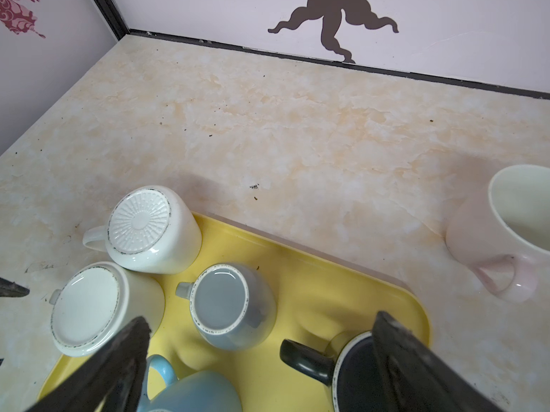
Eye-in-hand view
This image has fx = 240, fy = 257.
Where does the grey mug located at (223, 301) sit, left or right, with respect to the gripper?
left
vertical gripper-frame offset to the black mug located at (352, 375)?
down by 98 mm
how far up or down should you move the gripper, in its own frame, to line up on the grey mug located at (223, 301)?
down by 78 mm
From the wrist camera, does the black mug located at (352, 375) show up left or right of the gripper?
right
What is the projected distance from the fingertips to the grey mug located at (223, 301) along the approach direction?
~80 mm
